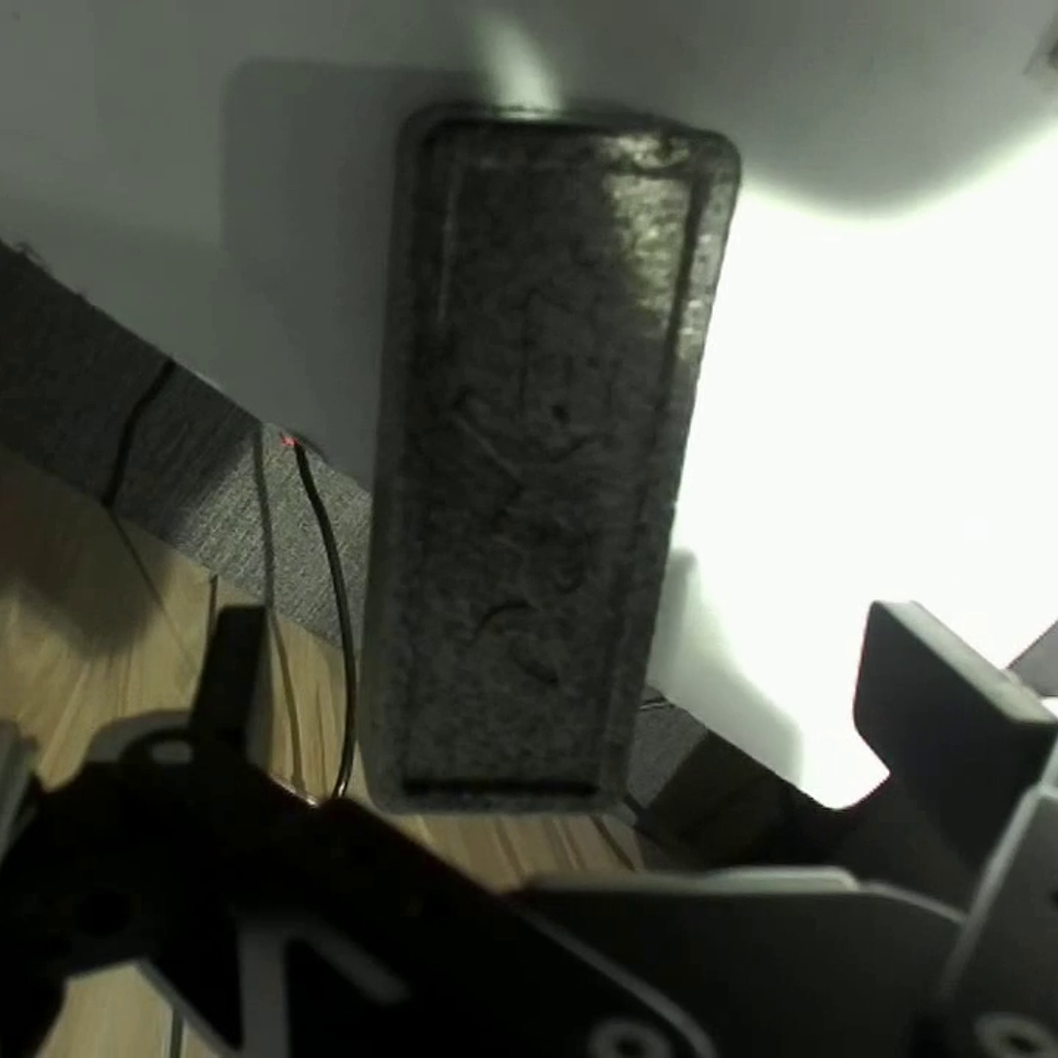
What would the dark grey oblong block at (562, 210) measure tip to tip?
Approximately 12.0 centimeters.
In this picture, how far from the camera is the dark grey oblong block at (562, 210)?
Approximately 16.0 centimeters.
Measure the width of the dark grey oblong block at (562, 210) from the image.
Approximately 4.9 centimeters.
